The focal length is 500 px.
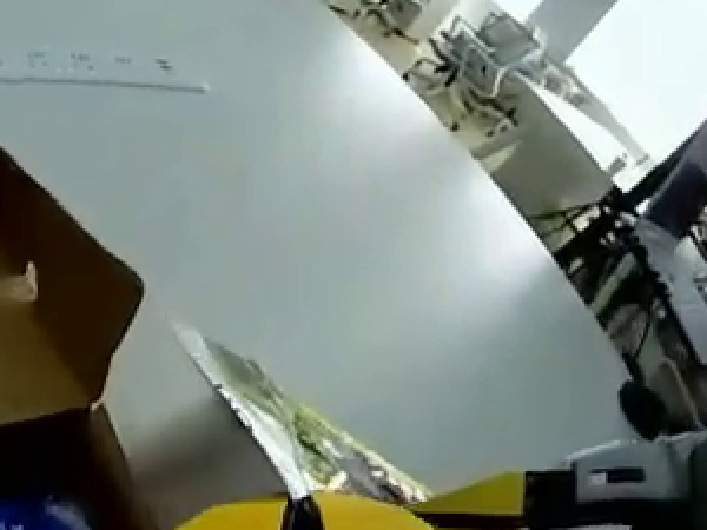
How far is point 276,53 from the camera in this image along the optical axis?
0.58m

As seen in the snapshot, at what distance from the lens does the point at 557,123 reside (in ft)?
6.38

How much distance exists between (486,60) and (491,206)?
3.15 m

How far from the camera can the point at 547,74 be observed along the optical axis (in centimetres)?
390.7

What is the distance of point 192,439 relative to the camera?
222 millimetres

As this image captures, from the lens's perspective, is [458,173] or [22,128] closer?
[22,128]

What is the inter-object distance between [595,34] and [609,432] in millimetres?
4647

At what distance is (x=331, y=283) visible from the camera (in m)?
0.36

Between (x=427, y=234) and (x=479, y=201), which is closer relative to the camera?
(x=427, y=234)

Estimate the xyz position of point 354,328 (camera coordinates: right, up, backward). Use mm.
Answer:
(1, -44, -344)

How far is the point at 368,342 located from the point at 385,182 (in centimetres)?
21.6

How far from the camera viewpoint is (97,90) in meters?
0.34

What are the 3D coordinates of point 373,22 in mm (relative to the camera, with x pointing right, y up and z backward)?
(213, 2130, -4018)

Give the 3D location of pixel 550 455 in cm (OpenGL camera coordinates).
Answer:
(17.4, -16.3, -38.6)

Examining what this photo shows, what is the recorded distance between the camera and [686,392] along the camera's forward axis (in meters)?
1.39

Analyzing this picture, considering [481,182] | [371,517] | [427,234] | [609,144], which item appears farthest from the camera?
[609,144]

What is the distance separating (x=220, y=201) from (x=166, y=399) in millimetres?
163

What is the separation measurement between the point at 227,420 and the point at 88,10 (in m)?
0.43

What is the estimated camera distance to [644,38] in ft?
12.04

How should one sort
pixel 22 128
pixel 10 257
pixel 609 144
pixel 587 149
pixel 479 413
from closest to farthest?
pixel 10 257
pixel 22 128
pixel 479 413
pixel 587 149
pixel 609 144

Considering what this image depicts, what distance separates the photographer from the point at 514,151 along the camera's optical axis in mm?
2152

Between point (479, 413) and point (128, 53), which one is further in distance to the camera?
point (128, 53)

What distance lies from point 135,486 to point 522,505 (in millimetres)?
143
